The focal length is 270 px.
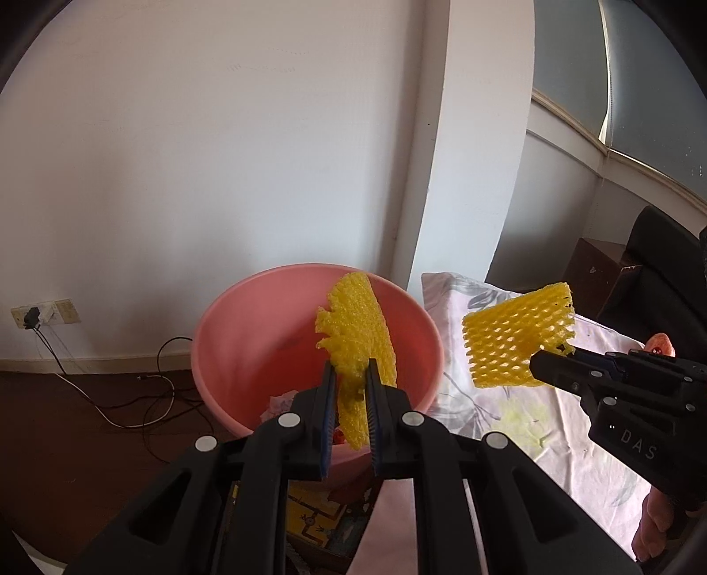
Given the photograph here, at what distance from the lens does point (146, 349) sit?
66.7 cm

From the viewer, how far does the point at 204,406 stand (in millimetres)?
655

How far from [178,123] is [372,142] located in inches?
16.80

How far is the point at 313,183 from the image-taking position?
56.2 cm

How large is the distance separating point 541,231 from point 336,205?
40.48 inches

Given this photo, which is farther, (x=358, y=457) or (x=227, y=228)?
(x=227, y=228)

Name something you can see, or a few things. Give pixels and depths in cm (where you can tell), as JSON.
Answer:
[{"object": "yellow foam fruit net", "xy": [353, 323]}, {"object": "round pink plastic basin", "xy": [229, 354], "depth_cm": 26.8}]

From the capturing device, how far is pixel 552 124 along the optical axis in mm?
668

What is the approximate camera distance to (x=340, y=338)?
0.359 ft

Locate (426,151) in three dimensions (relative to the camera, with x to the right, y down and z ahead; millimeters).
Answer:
(158, -314, 500)

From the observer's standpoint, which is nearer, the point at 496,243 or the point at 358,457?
the point at 358,457

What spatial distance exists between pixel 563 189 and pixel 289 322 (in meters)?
1.33

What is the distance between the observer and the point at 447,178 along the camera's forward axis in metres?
0.52

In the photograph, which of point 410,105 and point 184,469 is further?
point 410,105

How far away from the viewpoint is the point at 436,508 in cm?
4.2

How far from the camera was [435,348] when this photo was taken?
0.750ft

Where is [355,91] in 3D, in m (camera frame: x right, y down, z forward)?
(0.006, -0.442, 0.452)

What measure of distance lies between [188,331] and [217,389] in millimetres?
593
